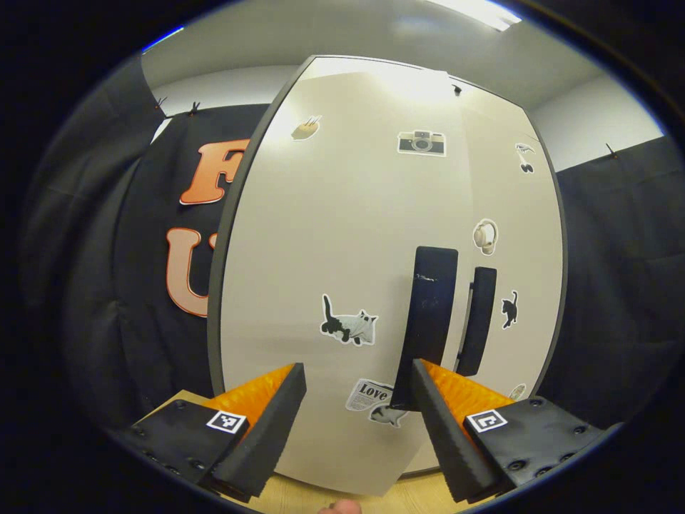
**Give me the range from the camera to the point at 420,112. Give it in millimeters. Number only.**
269

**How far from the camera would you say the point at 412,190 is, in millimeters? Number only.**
247

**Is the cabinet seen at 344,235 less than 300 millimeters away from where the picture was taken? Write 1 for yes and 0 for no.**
1

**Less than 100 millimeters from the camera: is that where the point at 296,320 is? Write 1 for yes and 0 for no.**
0

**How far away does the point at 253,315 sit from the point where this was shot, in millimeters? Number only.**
230

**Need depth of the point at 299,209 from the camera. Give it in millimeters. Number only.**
244

